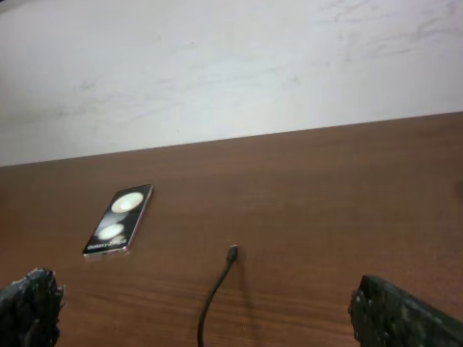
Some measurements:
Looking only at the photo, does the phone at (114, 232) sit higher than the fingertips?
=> yes
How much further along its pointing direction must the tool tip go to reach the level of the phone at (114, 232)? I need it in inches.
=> 12.4
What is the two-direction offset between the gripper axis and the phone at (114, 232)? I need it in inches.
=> left 5.7, down 8.1
